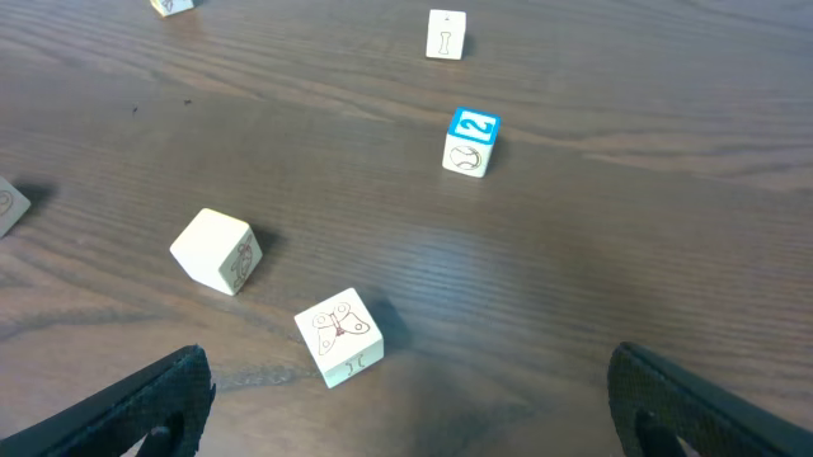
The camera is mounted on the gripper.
> Is the plain yellow block located at (217,249) more than 5.1 cm in width?
Options: Yes | No
No
> I want to know how far the butterfly block located at (338,335) is from the plain yellow block located at (217,249).
Options: 1.6 cm | 4.5 cm | 7.5 cm | 2.7 cm
7.5 cm
> Camera-to-plain yellow block located at (217,249) range?
Options: 20.1 cm | 13.7 cm
20.1 cm
> Need depth of the butterfly block located at (338,335) from the camera.
Options: 18.1 cm | 29.0 cm
18.1 cm
